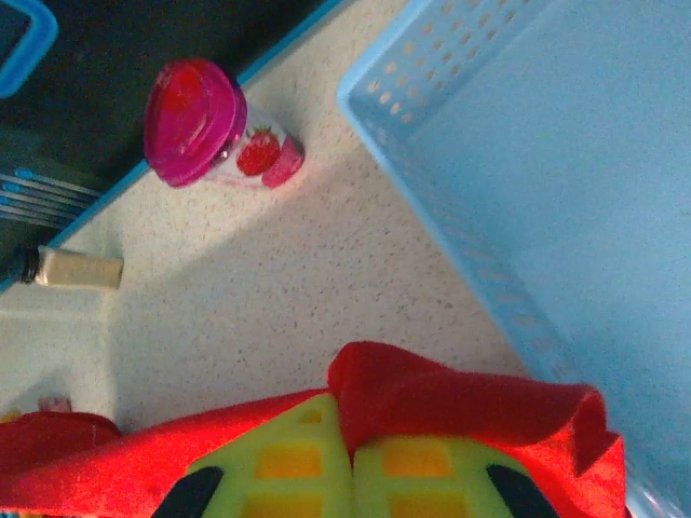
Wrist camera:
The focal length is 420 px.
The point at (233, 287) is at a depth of 41.3 cm.
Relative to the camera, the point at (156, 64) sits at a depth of 42.2 cm.
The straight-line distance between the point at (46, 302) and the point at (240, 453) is 71.5 cm.
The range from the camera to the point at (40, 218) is 60.8 cm.
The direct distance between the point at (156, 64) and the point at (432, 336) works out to 37.8 cm.
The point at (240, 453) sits 6.7 cm from the camera.
